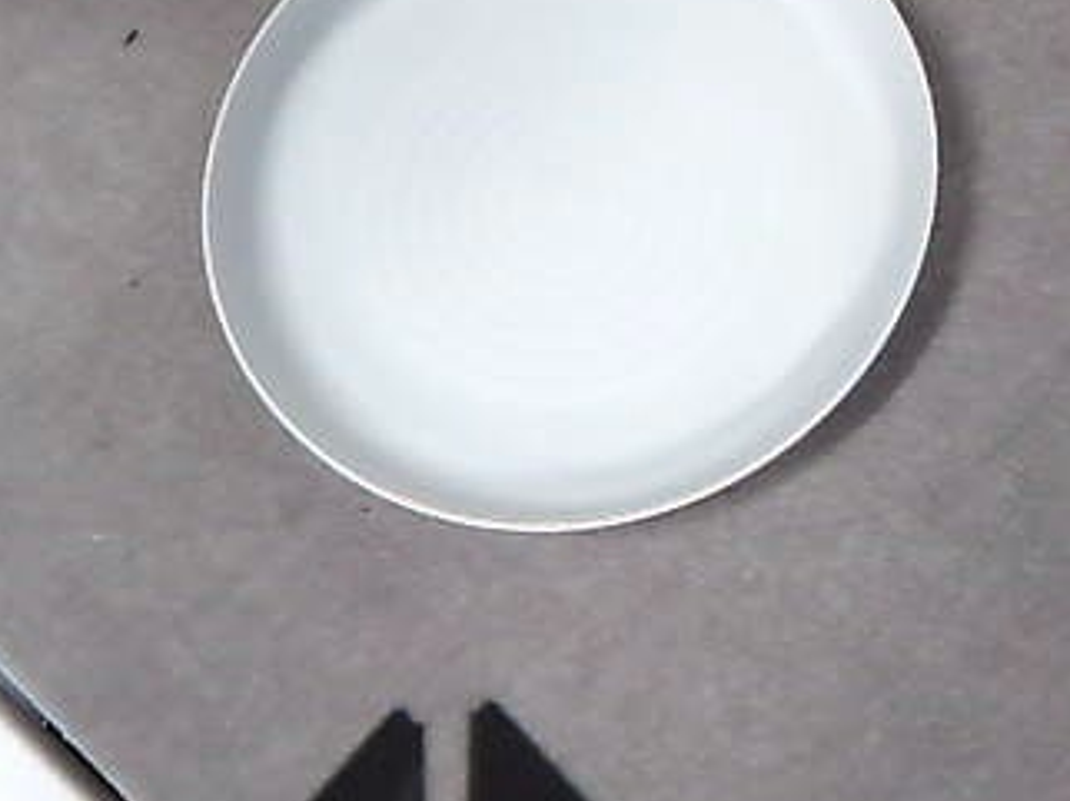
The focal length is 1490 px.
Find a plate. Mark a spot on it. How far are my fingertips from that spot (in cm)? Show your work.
Where the fingertips would meet: at (450, 757), depth: about 12.3 cm
Plate: at (576, 181), depth: about 39.3 cm
Ahead = object depth - fingertip depth = 39.3 - 12.3 = 27.0 cm
Right of the fingertips: about 3.5 cm
Down from the fingertips: about -8.7 cm
Total distance = sqrt(ahead^2 + right^2 + down^2) = sqrt(27.0^2 + 3.5^2 + (-8.7)^2) = 28.6 cm
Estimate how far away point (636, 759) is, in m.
0.35
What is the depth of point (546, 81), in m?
0.40
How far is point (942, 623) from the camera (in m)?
0.35
